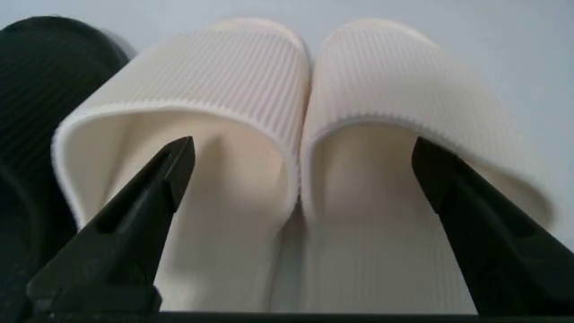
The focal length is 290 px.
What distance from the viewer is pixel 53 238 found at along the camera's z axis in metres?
0.13

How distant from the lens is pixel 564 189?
0.556 feet

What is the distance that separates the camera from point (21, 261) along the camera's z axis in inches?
4.98

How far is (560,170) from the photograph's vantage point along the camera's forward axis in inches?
6.73
